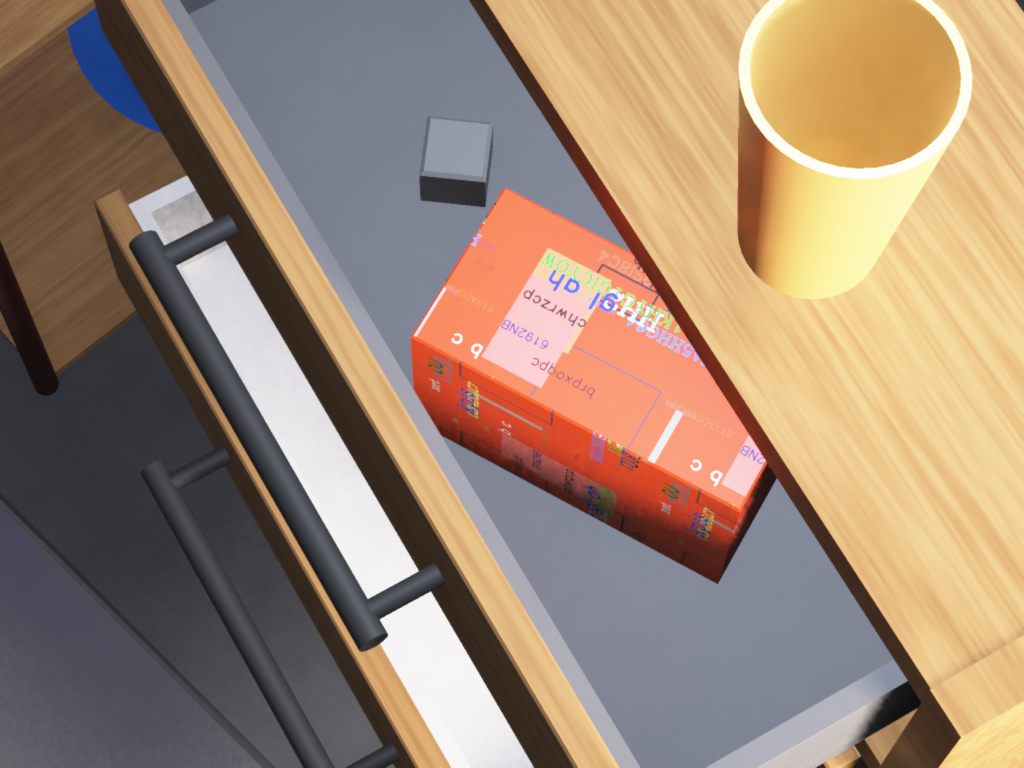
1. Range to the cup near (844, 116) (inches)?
31.7 inches
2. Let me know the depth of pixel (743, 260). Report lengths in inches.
32.7 inches
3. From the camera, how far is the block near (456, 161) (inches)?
36.5 inches
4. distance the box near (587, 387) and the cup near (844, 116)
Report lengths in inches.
4.7 inches
